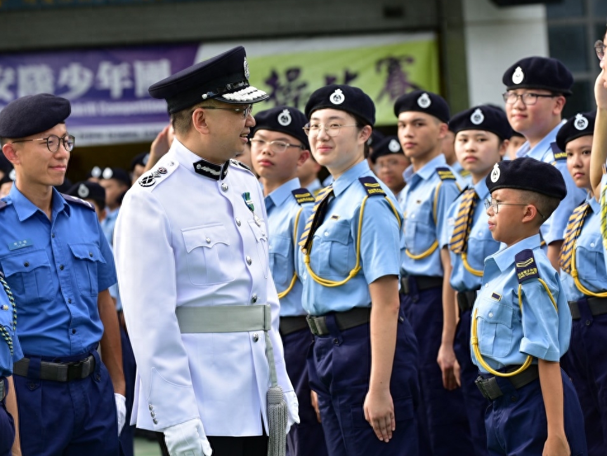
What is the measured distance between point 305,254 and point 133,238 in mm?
2945

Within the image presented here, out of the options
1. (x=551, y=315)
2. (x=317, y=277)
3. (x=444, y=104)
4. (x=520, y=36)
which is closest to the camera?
(x=551, y=315)

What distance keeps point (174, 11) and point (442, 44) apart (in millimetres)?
2893

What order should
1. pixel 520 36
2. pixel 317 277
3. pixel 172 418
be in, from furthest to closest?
pixel 520 36, pixel 317 277, pixel 172 418

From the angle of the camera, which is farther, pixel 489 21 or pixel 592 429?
pixel 489 21

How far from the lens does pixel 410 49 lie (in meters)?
20.6

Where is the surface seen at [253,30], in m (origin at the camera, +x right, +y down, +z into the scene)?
(-0.54, -2.12, 20.72)

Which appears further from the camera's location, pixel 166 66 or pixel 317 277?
pixel 166 66

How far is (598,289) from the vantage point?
8612mm

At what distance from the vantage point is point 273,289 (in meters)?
6.38

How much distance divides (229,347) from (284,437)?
16.3 inches

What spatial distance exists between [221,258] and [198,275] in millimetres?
105

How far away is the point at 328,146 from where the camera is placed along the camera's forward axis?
28.3ft

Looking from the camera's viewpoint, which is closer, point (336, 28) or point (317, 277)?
point (317, 277)

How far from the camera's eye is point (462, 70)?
67.3 feet

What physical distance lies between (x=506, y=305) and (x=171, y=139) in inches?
118

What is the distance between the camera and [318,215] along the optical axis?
28.3 feet

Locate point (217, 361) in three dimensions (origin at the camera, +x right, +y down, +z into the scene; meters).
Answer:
(-0.26, 0.40, 5.77)

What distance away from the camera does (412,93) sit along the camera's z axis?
11.4 metres

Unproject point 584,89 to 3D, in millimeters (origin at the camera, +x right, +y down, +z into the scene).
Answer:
(3005, -1482, 20639)

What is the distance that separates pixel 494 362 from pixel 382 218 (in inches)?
43.6

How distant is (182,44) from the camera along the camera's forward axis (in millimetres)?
20648

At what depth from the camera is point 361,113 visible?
8670mm
